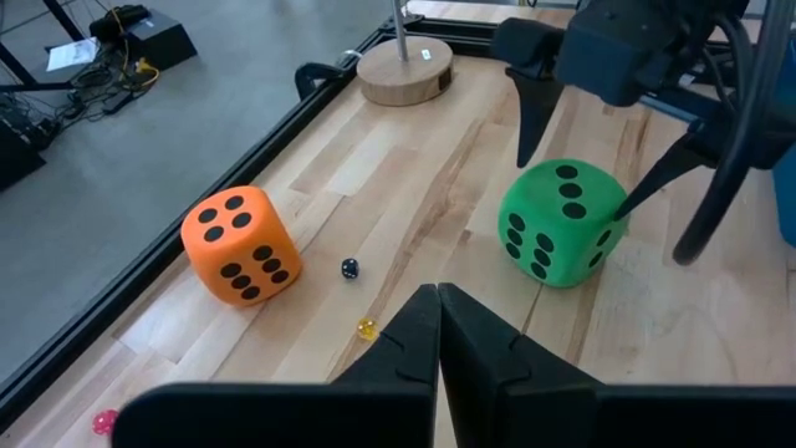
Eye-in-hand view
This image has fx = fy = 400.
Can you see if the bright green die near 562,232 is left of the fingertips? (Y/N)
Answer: N
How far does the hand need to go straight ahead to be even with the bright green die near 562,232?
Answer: 7.2 in
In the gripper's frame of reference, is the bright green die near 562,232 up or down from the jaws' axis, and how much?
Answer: down: 1.9 in
